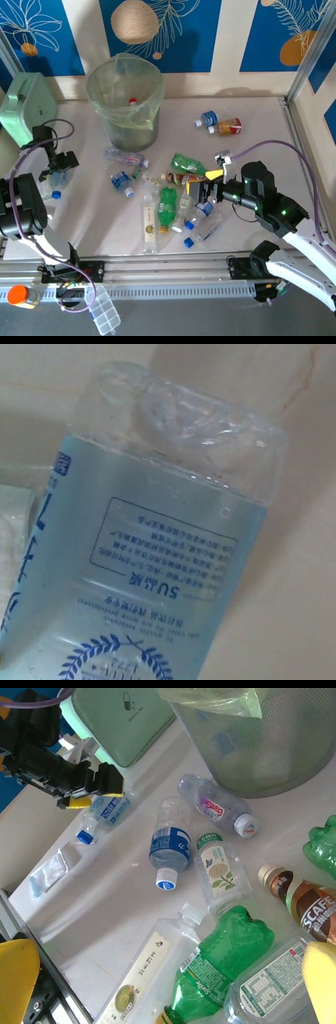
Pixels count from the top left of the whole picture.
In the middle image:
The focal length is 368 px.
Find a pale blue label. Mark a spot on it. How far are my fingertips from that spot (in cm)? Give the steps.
Where the fingertips would meet: pixel (180, 642), depth ≈ 9.4 cm
Pale blue label: pixel (145, 562), depth ≈ 8.7 cm
Forward = object depth − fingertip depth = 8.7 − 9.4 = -0.7 cm
Right of the fingertips ≈ -0.8 cm
Down from the fingertips ≈ -2.1 cm
Distance = √(forward² + right² + down²) = √((-0.7)² + (-0.8)² + (-2.1)²) = 2.4 cm
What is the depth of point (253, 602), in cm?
14.6
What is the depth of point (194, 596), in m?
0.09
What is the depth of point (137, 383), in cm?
13.6
